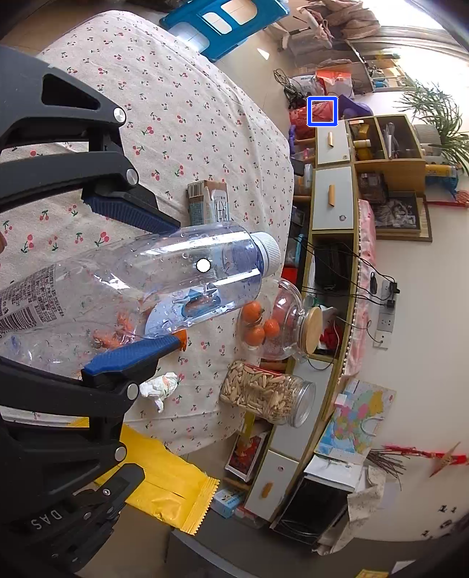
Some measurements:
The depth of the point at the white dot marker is 11 centimetres.
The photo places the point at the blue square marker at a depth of 105 centimetres.
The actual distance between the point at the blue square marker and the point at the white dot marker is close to 160 centimetres.
